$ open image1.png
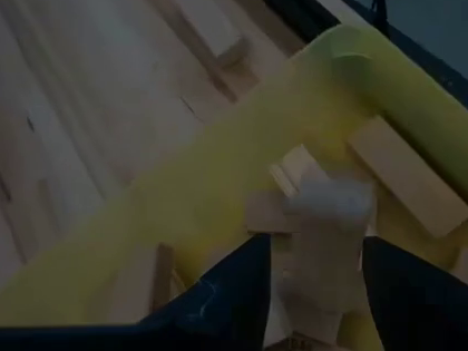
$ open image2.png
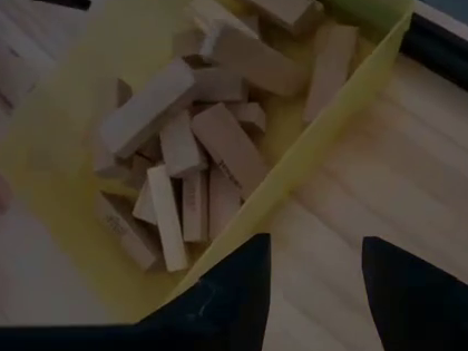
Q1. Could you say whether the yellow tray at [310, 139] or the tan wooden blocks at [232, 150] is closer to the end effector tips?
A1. The yellow tray.

